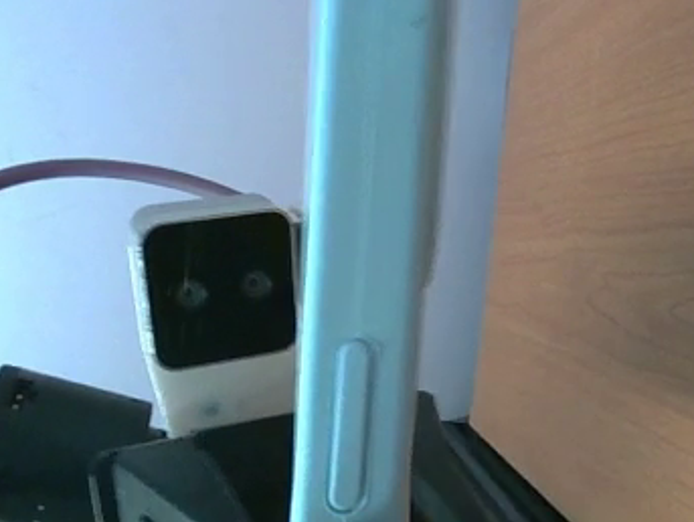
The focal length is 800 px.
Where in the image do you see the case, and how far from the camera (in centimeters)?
(367, 237), 7.6 centimeters

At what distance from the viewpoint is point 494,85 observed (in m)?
0.67

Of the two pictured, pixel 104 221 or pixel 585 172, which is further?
pixel 104 221

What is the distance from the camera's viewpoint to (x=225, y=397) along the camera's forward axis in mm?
210

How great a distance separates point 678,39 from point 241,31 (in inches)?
15.75

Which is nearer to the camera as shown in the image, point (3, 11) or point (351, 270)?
point (351, 270)

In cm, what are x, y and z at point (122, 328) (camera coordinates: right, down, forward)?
(-19.0, 5.8, 66.7)

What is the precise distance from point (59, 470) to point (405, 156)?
0.23m

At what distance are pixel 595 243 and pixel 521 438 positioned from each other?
147mm

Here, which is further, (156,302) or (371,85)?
(156,302)

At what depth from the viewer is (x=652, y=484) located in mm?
333

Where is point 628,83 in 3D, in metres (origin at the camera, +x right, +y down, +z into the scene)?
(0.140, -0.088, 0.402)

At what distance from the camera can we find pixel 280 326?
0.21m

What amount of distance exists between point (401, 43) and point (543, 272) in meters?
0.44

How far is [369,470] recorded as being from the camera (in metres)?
0.08

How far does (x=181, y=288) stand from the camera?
203mm

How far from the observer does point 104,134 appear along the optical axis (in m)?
0.66

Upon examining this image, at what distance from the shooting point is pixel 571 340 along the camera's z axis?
1.432 feet
